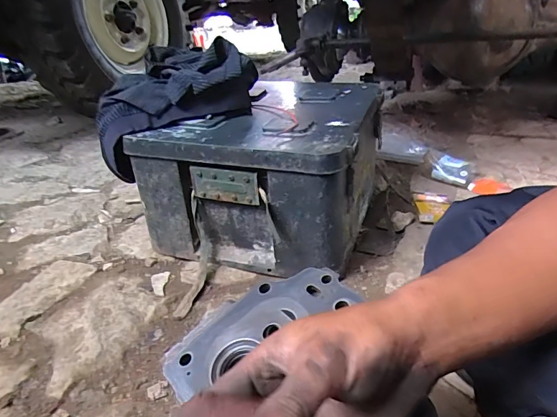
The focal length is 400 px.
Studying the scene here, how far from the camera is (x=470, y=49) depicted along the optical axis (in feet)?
3.13

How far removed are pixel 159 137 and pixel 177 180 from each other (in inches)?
2.78

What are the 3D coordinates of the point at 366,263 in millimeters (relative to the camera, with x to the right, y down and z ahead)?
(151, 94, 686)

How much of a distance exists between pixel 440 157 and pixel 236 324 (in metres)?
0.75

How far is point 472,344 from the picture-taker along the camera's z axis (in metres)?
0.24

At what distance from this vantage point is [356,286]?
635 millimetres

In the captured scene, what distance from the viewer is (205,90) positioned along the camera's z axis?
2.137ft

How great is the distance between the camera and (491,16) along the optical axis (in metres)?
0.94

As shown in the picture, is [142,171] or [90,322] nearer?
[90,322]

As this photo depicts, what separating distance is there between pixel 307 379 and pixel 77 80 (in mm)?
1395

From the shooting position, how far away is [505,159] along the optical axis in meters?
1.02

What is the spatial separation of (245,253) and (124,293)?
0.661 ft

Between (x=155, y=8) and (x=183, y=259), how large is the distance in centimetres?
130.1

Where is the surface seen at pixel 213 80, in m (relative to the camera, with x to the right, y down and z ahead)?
(-0.105, -0.205, 0.654)

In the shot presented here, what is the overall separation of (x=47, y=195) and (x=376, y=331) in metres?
1.03

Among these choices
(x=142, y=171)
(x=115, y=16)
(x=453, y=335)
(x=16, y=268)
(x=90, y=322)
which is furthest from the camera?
(x=115, y=16)

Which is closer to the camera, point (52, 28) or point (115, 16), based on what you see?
point (52, 28)

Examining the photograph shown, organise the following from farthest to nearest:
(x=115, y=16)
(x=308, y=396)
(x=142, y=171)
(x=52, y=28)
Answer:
(x=115, y=16), (x=52, y=28), (x=142, y=171), (x=308, y=396)

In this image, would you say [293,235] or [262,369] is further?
[293,235]

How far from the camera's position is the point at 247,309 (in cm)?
38.2

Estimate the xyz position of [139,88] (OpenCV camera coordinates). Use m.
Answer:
(-0.228, -0.197, 0.668)

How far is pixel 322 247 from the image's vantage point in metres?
0.60

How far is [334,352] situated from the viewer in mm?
203
